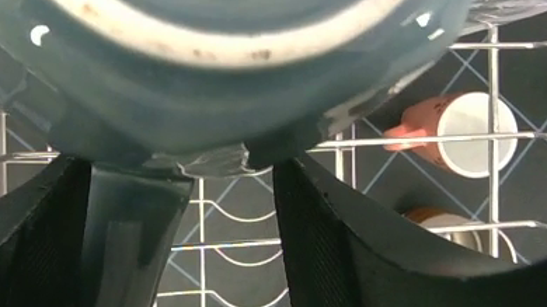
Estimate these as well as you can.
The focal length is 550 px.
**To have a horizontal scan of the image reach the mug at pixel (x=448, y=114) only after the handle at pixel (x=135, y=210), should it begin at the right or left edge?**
left

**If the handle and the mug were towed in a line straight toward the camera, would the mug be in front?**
no

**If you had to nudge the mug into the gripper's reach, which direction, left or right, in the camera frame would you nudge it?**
left

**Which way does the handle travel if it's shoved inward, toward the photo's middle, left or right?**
right

